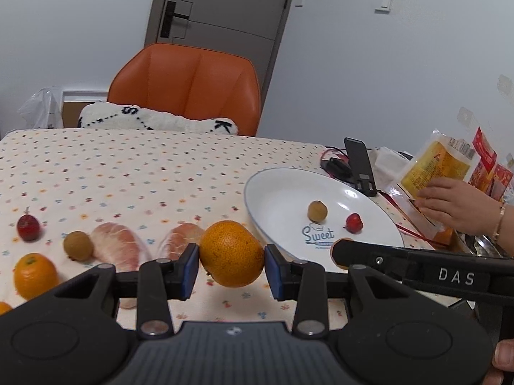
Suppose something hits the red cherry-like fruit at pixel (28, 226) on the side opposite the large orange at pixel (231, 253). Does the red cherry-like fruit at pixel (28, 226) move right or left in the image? right
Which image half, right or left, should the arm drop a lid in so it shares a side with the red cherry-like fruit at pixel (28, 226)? left
